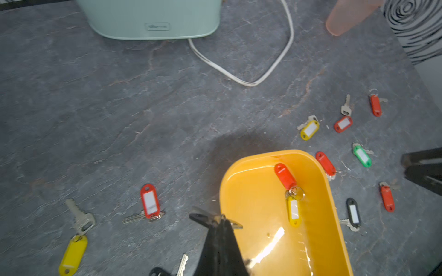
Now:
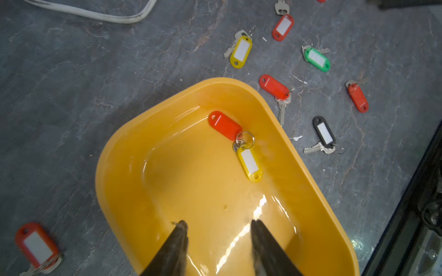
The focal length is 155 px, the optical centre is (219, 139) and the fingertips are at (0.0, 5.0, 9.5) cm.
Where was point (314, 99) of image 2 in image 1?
[352, 185]
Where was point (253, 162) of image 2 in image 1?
[297, 211]
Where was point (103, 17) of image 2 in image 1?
[232, 77]
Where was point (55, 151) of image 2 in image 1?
[178, 146]
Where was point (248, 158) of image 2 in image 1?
[294, 206]
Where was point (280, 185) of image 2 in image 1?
[312, 237]
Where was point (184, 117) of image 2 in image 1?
[262, 160]
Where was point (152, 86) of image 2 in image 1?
[246, 129]
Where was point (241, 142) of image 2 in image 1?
[292, 193]
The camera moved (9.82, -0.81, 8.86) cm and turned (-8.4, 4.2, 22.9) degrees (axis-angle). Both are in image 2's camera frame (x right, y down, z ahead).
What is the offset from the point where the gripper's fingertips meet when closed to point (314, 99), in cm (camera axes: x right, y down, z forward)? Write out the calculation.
Same point in image 1: (352, 185)
Lens distortion: small
With the camera's turn undone = (352, 185) rotated by (8.4, -4.2, -22.9) degrees = (335, 111)
Parallax in x = 335 − 314 = 21 px
Pixels from centre = 335 − 219 = 116 px
Depth = (focal length × move right − pixels from centre × move ahead) ÷ parallax = (155 × 9.82 − 116 × 8.86) ÷ 21 = (1522.1 − 1027.76) ÷ 21 = 494.34 ÷ 21 = 23.5 cm
Right of the camera ≈ 14.5 cm
Down from the camera ≈ -5.6 cm
Offset = (right, down, depth) − fingertips = (14.5, -5.6, 23.5) − (0.0, 5.0, 9.5) = (14.5, -10.6, 14.0) cm
Would closing now pinch that exact spot? no
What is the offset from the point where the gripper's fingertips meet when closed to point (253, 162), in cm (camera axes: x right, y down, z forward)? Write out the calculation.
Same point in image 1: (297, 211)
Lens distortion: small
With the camera's turn undone = (297, 211) rotated by (8.4, -4.2, -22.9) degrees = (296, 153)
Parallax in x = 296 − 253 = 43 px
Pixels from centre = 296 − 219 = 77 px
Depth = (focal length × move right − pixels from centre × move ahead) ÷ parallax = (155 × 9.82 − 77 × 8.86) ÷ 43 = (1522.1 − 682.22) ÷ 43 = 839.88 ÷ 43 = 19.5 cm
Right of the camera ≈ 4.3 cm
Down from the camera ≈ 2.7 cm
Offset = (right, down, depth) − fingertips = (4.3, 2.7, 19.5) − (0.0, 5.0, 9.5) = (4.3, -2.3, 10.0) cm
Would closing now pinch that exact spot? no
